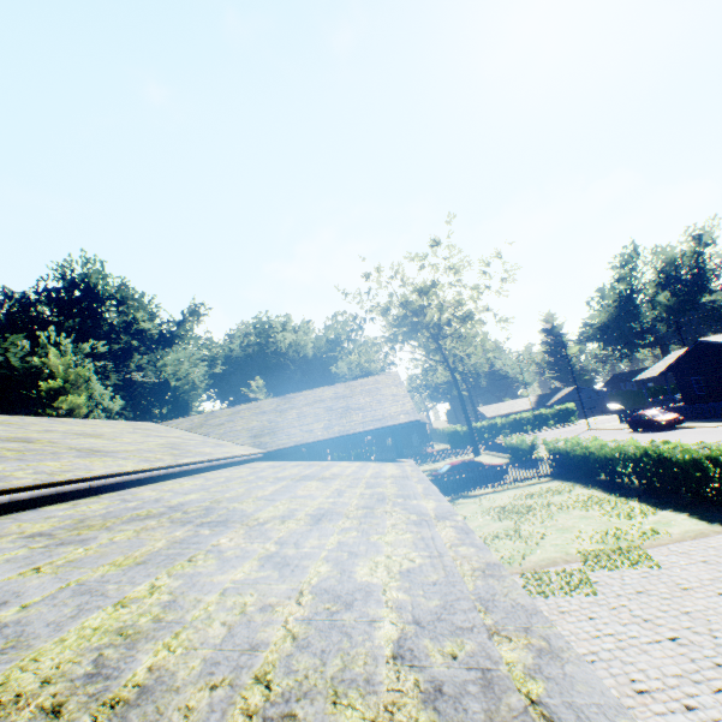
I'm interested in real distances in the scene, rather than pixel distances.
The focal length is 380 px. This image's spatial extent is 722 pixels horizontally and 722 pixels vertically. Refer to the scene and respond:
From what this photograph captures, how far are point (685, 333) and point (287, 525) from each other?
101 m

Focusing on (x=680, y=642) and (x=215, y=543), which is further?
(x=680, y=642)

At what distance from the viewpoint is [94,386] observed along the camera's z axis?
34007 millimetres

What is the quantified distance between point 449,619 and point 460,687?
1.33 ft

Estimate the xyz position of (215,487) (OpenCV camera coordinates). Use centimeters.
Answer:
(-197, 173, 516)

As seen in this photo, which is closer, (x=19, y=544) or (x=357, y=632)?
(x=357, y=632)

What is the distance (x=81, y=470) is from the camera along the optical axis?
4.53 metres

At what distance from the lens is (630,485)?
1644 centimetres

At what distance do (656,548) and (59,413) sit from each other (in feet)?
117

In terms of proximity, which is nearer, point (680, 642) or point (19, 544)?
point (19, 544)

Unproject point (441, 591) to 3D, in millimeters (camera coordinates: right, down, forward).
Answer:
(360, 1039, 1699)

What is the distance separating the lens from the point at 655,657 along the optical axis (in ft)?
19.6

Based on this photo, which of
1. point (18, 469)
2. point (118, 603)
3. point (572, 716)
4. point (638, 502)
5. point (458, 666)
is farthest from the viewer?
point (638, 502)

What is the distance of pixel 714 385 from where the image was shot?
3373 cm

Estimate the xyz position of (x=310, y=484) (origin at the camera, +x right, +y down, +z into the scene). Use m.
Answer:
(-0.71, 1.75, 5.34)

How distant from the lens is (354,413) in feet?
39.2

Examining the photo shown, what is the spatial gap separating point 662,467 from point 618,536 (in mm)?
4982

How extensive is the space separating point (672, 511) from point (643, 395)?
224 ft

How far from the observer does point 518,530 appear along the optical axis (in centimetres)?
1343

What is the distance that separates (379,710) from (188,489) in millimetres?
4668

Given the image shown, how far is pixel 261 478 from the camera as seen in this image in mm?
6110

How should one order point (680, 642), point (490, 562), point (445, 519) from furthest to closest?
point (680, 642) > point (445, 519) > point (490, 562)

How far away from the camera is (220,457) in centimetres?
768
